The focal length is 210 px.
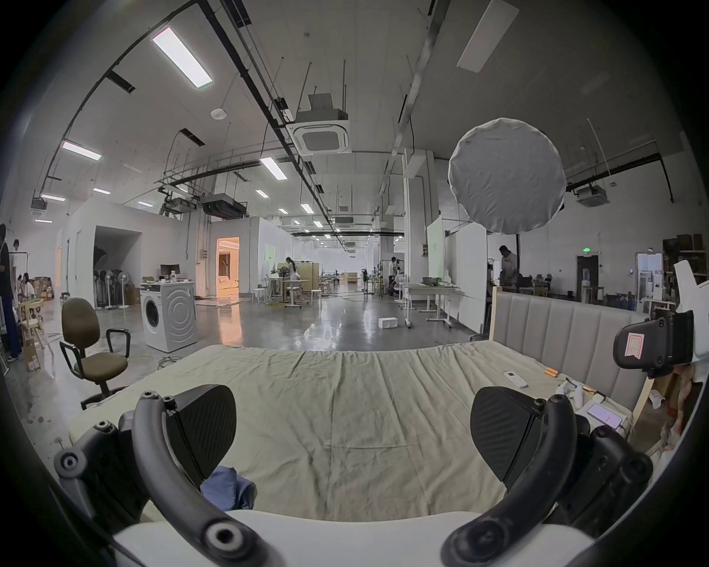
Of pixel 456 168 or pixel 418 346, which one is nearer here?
pixel 456 168

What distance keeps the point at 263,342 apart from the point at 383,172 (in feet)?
23.306

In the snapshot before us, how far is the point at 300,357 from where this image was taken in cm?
112.0

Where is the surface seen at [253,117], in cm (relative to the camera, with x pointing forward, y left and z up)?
(399.4, 270.1, 445.2)

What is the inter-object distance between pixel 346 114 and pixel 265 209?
19.784 feet

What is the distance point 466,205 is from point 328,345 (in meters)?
2.349

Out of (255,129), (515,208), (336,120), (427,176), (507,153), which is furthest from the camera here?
(427,176)

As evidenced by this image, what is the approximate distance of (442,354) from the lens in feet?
3.700

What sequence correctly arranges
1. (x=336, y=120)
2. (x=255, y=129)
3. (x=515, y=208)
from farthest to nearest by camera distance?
(x=255, y=129) → (x=336, y=120) → (x=515, y=208)

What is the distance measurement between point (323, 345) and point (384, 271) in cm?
558.1

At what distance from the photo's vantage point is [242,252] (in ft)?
22.553

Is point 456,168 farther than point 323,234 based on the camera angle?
No

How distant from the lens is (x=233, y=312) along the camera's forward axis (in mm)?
4681

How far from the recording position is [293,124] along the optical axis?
8.495ft

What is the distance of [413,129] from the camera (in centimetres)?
481.8

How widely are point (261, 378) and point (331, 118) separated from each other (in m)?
3.486

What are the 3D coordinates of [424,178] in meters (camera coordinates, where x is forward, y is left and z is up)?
(6.053, -2.264, 3.432)

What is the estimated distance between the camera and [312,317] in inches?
178.92

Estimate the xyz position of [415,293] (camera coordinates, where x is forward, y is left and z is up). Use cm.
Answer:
(363.3, -107.3, -16.4)

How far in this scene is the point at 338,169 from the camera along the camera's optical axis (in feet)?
23.881

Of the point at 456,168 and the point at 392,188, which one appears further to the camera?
the point at 392,188

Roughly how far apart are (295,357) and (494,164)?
1.696m

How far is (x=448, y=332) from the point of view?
125.82 inches
